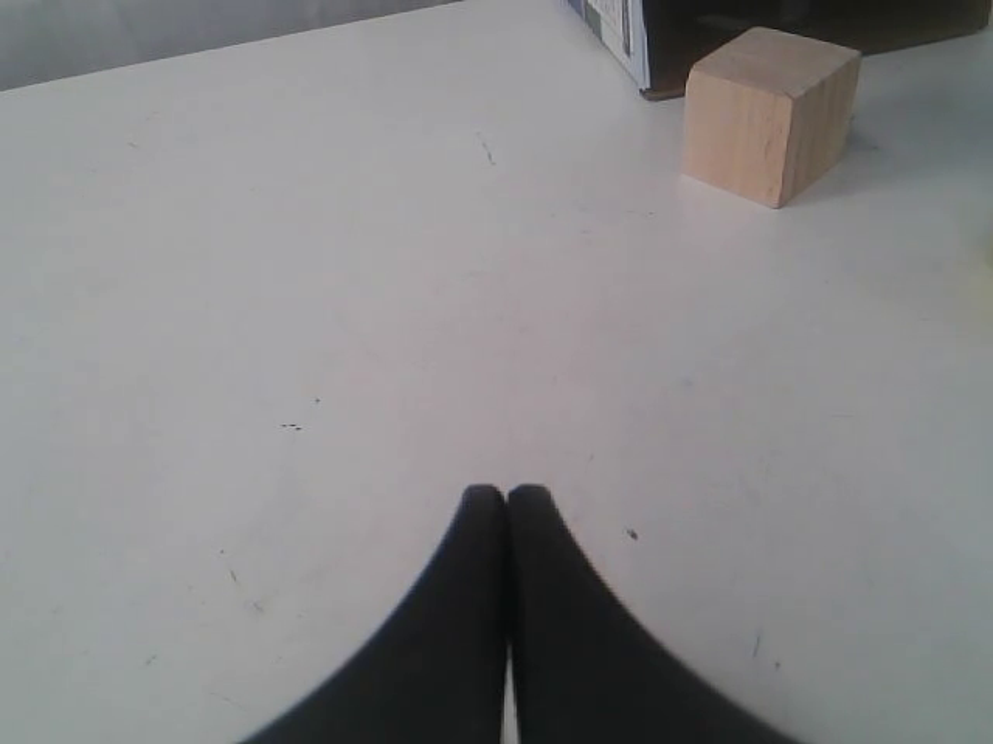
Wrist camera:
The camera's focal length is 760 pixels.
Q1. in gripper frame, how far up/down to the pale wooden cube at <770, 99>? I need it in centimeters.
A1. Up: 4.7 cm.

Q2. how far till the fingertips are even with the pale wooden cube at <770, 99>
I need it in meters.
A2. 0.326 m.

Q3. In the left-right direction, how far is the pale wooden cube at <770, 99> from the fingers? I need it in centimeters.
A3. Right: 14.5 cm.

